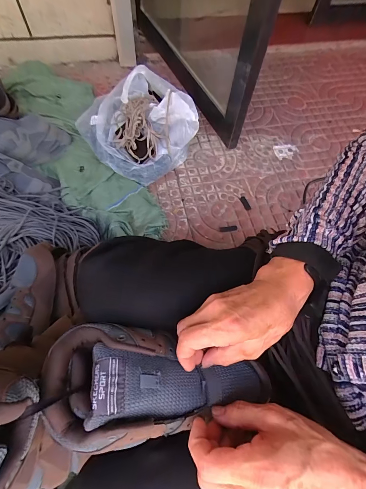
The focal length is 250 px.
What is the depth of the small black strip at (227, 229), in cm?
85.1
